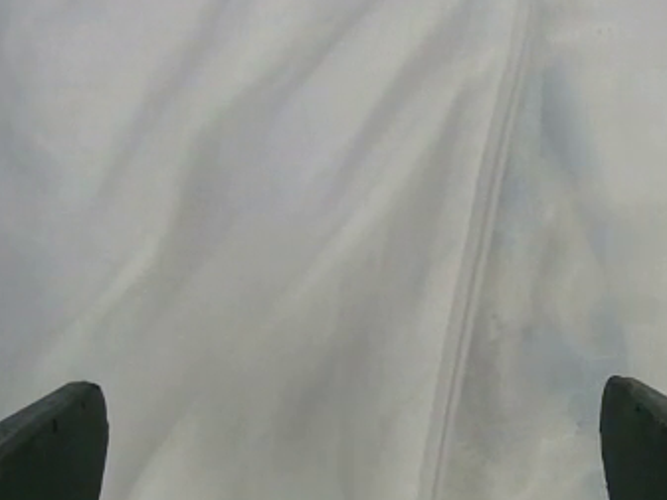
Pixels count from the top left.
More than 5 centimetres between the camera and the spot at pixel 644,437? yes
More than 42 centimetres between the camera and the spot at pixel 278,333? no
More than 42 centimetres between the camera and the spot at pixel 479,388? no
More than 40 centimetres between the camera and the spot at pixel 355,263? no
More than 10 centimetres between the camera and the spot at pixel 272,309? yes
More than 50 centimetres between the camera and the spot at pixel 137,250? no
